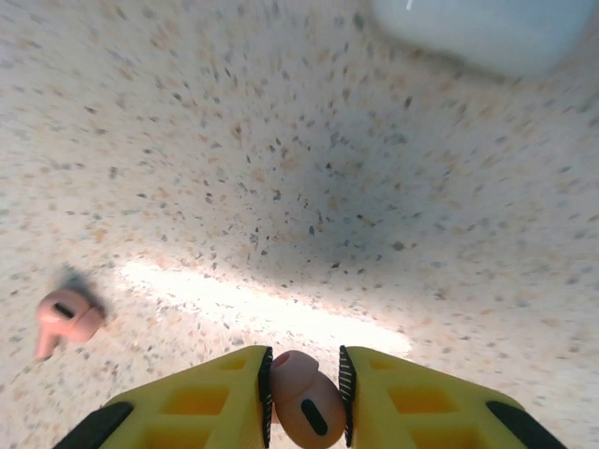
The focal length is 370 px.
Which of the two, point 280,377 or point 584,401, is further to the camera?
point 584,401

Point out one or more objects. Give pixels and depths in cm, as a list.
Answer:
- loose earbud (64, 321): 12.9 cm
- held earbud (301, 401): 8.0 cm

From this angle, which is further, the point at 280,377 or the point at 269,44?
the point at 269,44

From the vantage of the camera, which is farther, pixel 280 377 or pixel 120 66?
pixel 120 66

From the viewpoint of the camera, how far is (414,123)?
12.0 cm

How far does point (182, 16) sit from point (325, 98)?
53 millimetres

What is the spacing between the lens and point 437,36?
0.100m

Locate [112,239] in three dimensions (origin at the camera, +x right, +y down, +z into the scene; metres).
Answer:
(-0.069, 0.004, 0.134)

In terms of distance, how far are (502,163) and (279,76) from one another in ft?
0.259

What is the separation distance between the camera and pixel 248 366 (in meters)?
0.077

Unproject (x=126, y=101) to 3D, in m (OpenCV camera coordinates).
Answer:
(-0.059, -0.043, 0.123)

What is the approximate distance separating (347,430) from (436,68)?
108 mm

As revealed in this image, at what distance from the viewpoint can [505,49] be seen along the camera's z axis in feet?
0.320

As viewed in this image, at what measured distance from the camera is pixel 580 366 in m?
0.134

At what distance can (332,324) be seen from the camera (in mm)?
136

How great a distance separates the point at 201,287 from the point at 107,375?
0.057 metres

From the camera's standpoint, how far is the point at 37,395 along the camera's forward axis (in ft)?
0.496

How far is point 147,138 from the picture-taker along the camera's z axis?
12.6 centimetres
